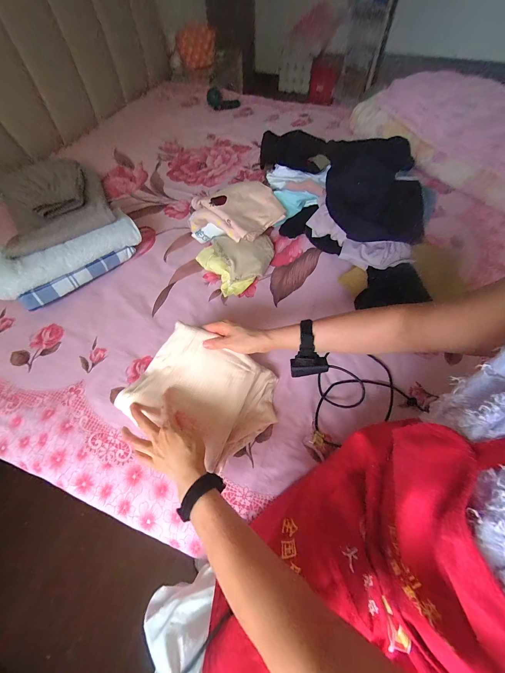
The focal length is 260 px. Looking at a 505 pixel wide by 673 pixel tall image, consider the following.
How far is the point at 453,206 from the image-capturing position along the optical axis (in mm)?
812

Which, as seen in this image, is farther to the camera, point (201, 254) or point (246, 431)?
point (201, 254)

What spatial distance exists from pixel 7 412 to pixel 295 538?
2.040ft

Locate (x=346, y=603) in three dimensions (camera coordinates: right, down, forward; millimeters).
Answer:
(111, 317, 312)

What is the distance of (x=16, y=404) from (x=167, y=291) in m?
0.418

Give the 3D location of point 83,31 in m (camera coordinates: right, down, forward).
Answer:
(-0.674, -1.219, 1.051)

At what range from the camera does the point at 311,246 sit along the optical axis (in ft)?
2.622

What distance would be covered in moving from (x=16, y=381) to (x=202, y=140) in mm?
1230

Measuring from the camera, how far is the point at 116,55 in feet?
3.698

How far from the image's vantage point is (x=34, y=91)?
3.082 feet

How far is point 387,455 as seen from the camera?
0.399 metres

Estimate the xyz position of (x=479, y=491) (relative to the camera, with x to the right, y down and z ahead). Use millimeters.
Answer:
(170, 116, 197)

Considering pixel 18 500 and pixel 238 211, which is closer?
pixel 238 211

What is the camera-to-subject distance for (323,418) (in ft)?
1.840

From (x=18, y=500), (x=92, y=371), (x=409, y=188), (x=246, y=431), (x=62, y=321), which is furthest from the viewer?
(x=18, y=500)

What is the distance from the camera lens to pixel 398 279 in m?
0.689

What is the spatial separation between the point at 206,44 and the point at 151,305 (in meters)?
1.648

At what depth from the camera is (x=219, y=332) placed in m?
0.524

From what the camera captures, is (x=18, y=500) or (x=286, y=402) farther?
(x=18, y=500)

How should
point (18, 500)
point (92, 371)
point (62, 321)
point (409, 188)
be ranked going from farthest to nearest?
point (18, 500) > point (409, 188) > point (62, 321) > point (92, 371)

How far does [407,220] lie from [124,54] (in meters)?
1.371

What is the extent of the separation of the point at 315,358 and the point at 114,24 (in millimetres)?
1565

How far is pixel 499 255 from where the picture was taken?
720 mm
